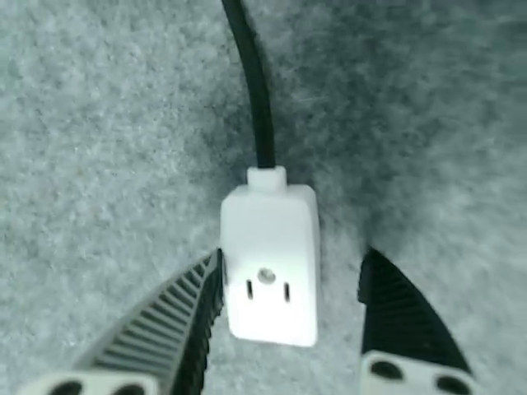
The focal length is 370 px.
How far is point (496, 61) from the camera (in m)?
0.114
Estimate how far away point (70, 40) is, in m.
0.140
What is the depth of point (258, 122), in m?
0.128
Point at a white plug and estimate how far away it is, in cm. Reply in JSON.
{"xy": [269, 243], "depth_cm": 12.7}
